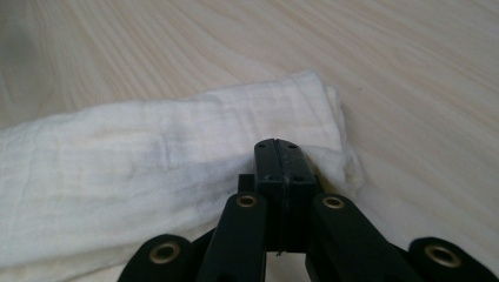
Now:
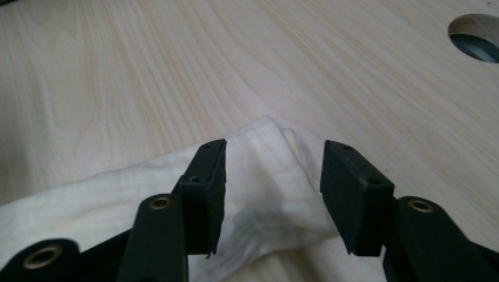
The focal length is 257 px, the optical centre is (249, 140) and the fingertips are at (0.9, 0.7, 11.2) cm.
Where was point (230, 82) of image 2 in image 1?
[194, 37]
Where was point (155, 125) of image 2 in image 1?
[120, 85]
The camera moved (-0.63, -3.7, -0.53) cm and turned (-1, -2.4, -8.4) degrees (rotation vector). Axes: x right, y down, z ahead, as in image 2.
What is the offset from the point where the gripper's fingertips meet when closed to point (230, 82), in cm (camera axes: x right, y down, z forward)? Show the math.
In image 1: (194, 37)
Lens distortion: small
Corrected for the turn = (194, 37) rotated by (1, 2.4, 8.4) degrees = (221, 26)
Parallax in y = 26 − 82 = -56 px
Pixels from centre = 26 − 140 = -114 px
Depth = (focal length × move down − pixels from centre × move ahead) / parallax = (257 × (-3.7) − (-114) × (-0.53)) / (-56) = (-950.9 − 60.42) / (-56) = -1011.32 / (-56) = 18.1 cm
Right of the camera = (x − centre x) × depth / focal length = (230 − 249) × 18.1 / 257 = -1.3 cm
Down from the camera = (y − centre y) × depth / focal length = (82 − 140) × 18.1 / 257 = -4.1 cm
From the fingertips = (right, down, depth) − fingertips = (-1.3, -4.1, 18.1) − (0.9, 0.7, 11.2) = (-2.2, -4.8, 6.9) cm
Is that point where the fingertips would close? no
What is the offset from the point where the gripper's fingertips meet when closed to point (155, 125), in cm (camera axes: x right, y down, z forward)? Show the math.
In image 1: (120, 85)
Lens distortion: small
Corrected for the turn = (120, 85) rotated by (1, 2.4, 8.4) degrees = (142, 64)
Parallax in y = 64 − 125 = -61 px
Pixels from centre = 64 − 140 = -76 px
Depth = (focal length × move down − pixels from centre × move ahead) / parallax = (257 × (-3.7) − (-76) × (-0.53)) / (-61) = (-950.9 − 40.28) / (-61) = -991.18 / (-61) = 16.2 cm
Right of the camera = (x − centre x) × depth / focal length = (155 − 249) × 16.2 / 257 = -5.9 cm
Down from the camera = (y − centre y) × depth / focal length = (125 − 140) × 16.2 / 257 = -0.9 cm
From the fingertips = (right, down, depth) − fingertips = (-5.9, -0.9, 16.2) − (0.9, 0.7, 11.2) = (-6.8, -1.6, 5.0) cm
Is that point where the fingertips would close? no
